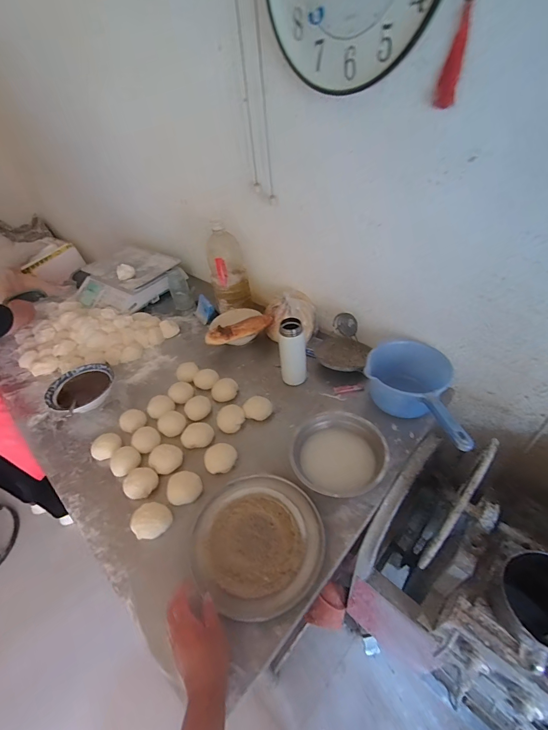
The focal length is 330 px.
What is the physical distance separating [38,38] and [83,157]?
738 millimetres

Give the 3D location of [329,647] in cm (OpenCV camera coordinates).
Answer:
(18.2, 92.4, 108.4)

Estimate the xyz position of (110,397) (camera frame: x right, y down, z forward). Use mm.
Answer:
(-464, 92, 940)

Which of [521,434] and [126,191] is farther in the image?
[126,191]

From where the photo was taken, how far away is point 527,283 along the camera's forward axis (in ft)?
2.00

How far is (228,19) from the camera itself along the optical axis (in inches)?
27.45

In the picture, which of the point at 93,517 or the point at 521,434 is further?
the point at 521,434

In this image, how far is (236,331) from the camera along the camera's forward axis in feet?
3.21

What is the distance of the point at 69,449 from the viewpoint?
0.80m

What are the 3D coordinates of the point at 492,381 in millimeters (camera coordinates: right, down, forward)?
(511, 39, 776)

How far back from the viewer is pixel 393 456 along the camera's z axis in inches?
28.52

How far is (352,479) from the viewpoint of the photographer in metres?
0.68

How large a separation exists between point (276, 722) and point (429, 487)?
0.81 metres

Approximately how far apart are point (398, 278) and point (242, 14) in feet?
2.05

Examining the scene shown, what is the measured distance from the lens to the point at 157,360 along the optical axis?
41.11 inches

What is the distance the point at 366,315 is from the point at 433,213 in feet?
1.01

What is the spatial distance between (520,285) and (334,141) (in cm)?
46.7

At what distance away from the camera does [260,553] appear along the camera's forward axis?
579mm

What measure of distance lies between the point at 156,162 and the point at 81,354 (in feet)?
2.77

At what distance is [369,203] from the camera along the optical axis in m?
0.72

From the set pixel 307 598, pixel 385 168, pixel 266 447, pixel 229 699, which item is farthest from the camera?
pixel 266 447

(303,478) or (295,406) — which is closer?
(303,478)

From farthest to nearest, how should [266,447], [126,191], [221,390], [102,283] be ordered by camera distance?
[126,191]
[102,283]
[221,390]
[266,447]
